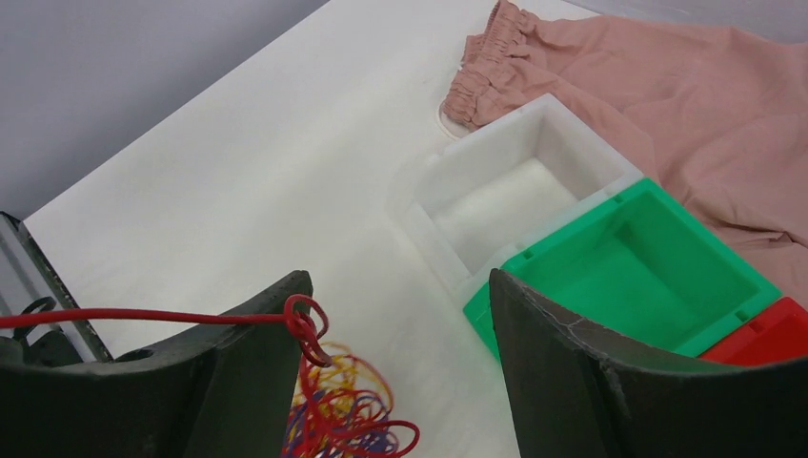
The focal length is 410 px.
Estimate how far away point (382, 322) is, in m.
0.381
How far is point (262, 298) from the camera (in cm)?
11.2
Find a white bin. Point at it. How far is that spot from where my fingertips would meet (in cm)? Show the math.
Where the fingertips would meet: pixel (397, 276), depth ≈ 15.0 cm
White bin: pixel (489, 195), depth ≈ 43.4 cm
Ahead = object depth − fingertip depth = 43.4 − 15.0 = 28.4 cm
Right of the fingertips ≈ 9.3 cm
Down from the fingertips ≈ -5.4 cm
Distance = √(ahead² + right² + down²) = √(28.4² + 9.3² + (-5.4)²) = 30.4 cm
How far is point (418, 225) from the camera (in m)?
0.386
